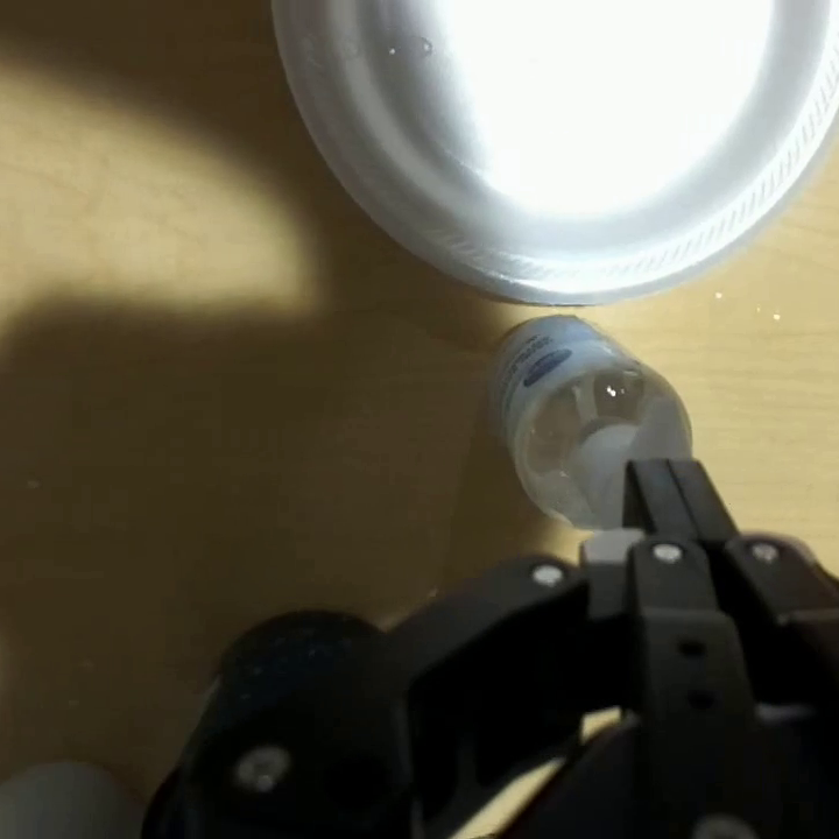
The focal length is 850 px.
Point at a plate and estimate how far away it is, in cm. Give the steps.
Position in the image: (360, 152)
Edge pixels: (322, 153), (822, 153)
Apparent span = 822 − 322 = 500 px
Actual span ≈ 19.6 cm
Depth = focal length × actual span / apparent span = 850 × 19.6 / 500 = 33.3 cm
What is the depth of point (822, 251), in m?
0.37
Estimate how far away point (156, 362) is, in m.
0.34
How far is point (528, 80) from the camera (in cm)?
32.8
